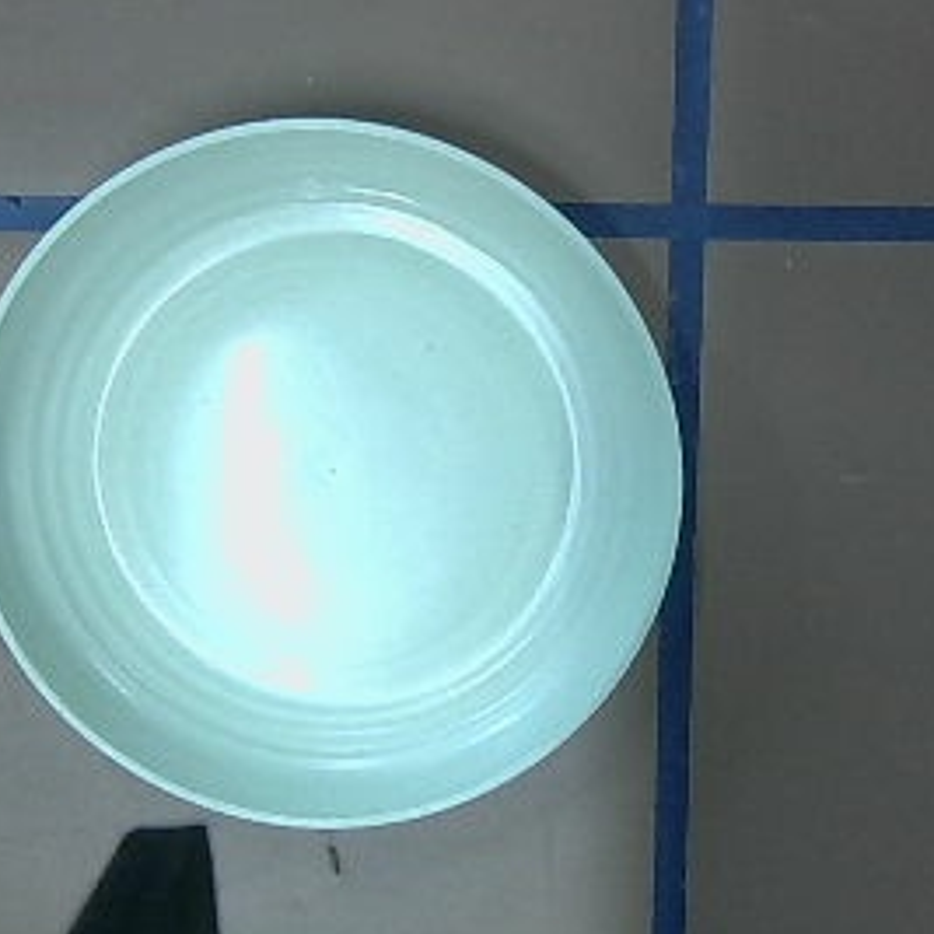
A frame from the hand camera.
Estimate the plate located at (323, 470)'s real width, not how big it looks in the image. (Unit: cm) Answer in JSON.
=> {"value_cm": 20}
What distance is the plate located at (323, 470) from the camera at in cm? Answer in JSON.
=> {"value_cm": 46}
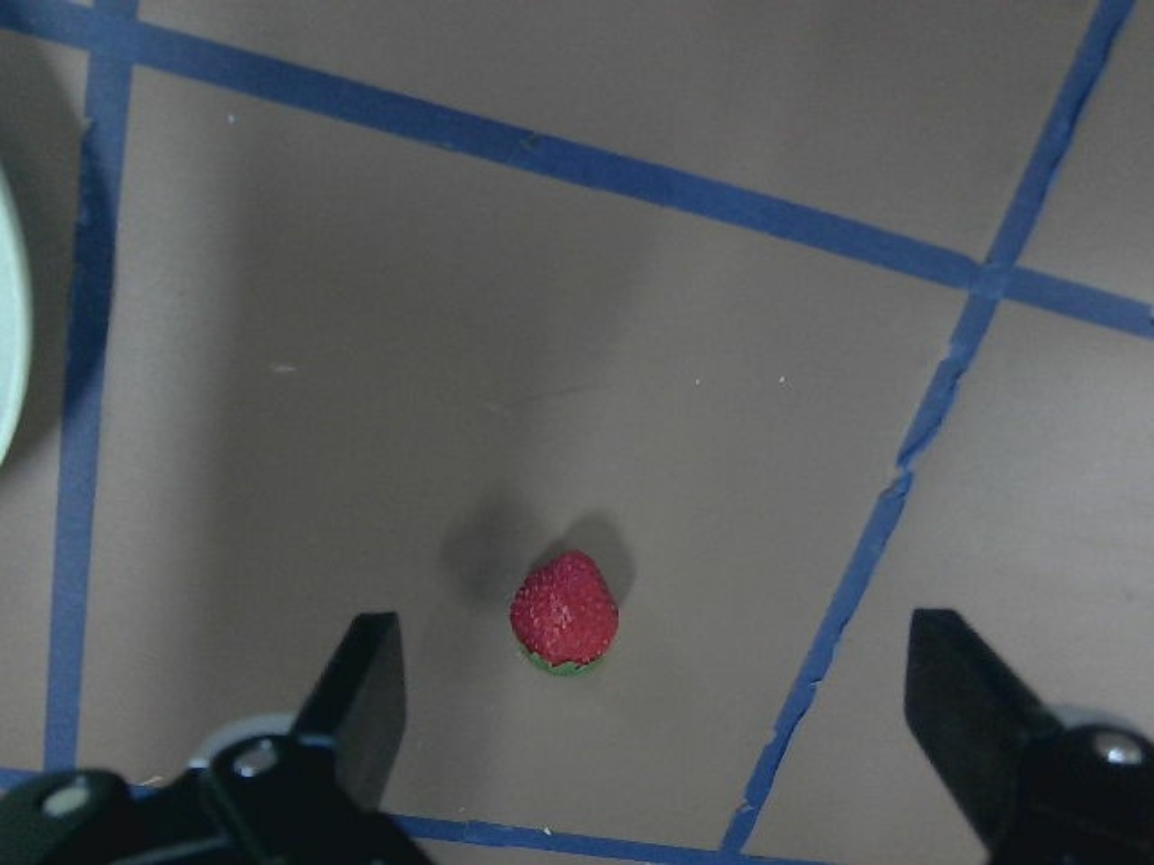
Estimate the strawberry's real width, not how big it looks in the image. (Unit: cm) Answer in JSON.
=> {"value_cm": 3}
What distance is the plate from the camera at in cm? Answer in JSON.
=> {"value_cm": 19}
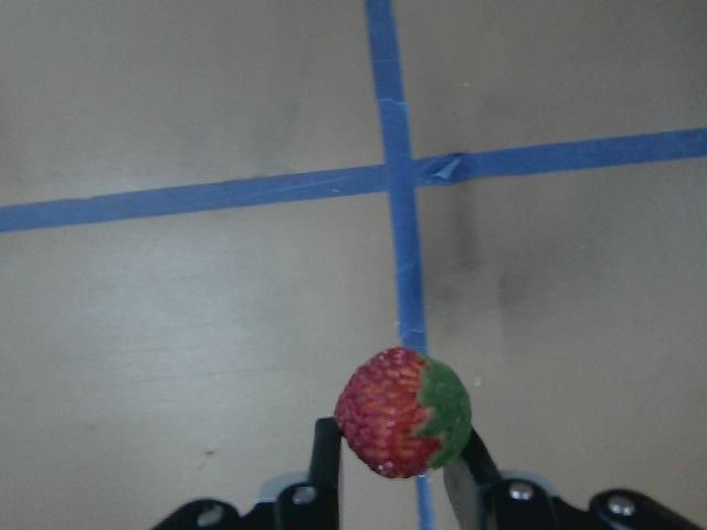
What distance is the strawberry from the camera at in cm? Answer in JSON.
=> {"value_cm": 12}
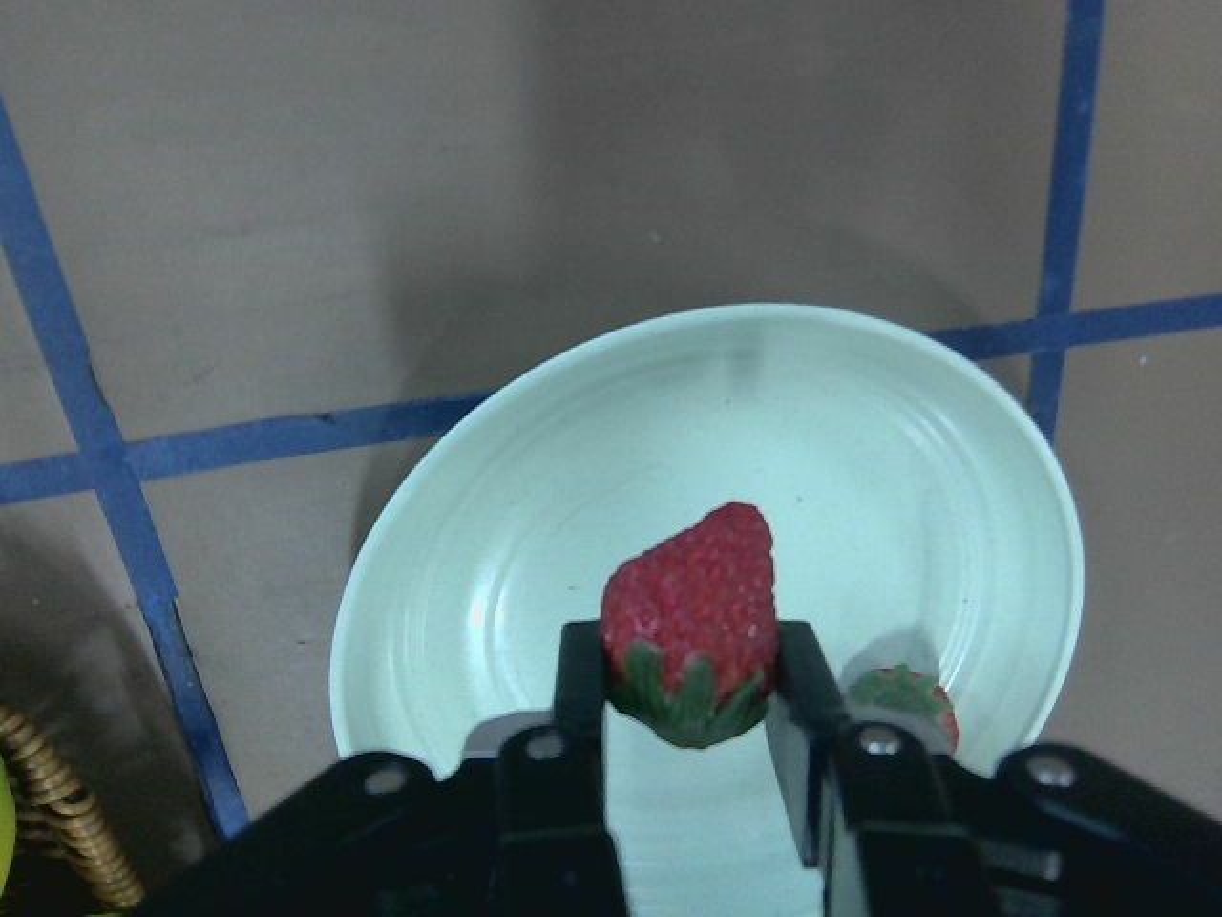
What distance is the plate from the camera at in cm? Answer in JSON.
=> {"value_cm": 24}
